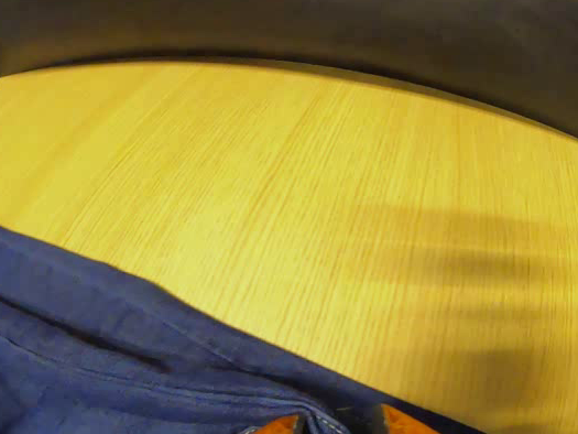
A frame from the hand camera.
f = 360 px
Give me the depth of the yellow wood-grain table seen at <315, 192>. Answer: Somewhere near 0.212 m.
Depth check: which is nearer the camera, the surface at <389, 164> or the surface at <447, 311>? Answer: The surface at <447, 311> is closer to the camera.
